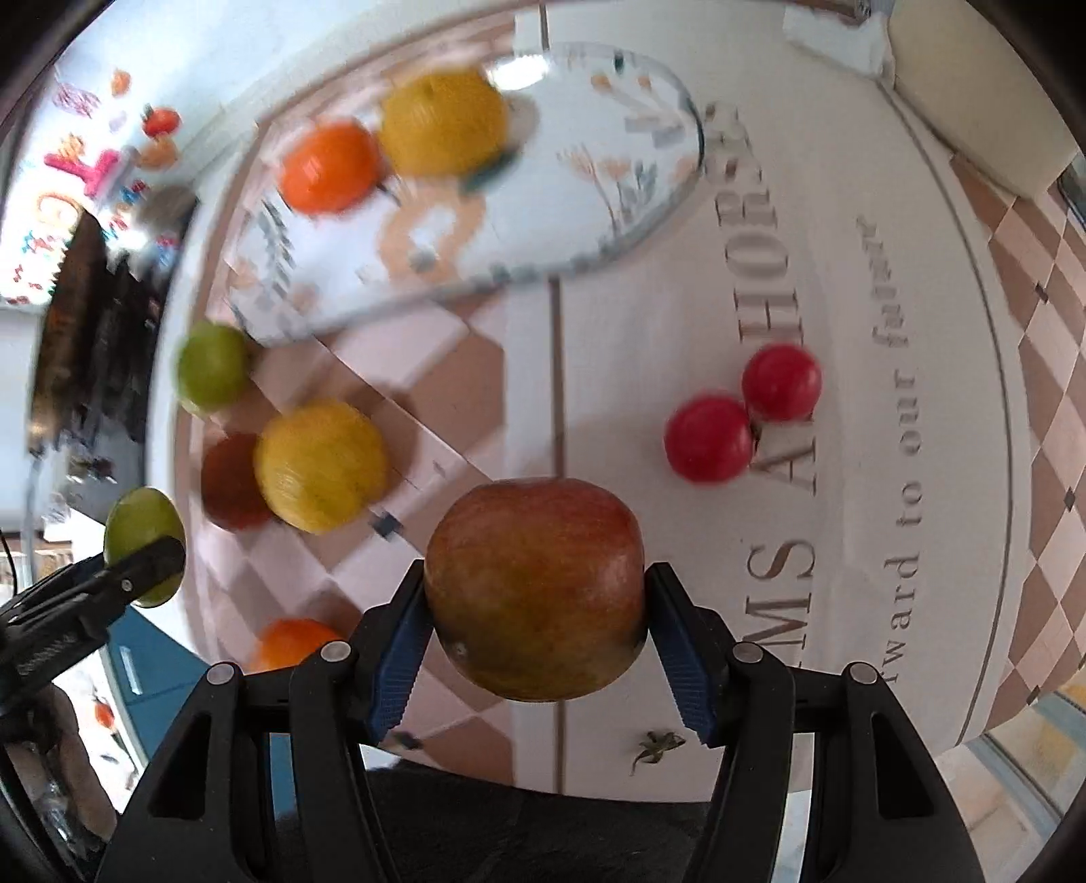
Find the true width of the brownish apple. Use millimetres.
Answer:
51 millimetres
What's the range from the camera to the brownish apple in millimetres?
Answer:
86 millimetres
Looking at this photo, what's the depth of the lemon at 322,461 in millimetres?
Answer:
147 millimetres
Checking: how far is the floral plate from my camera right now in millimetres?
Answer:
154 millimetres
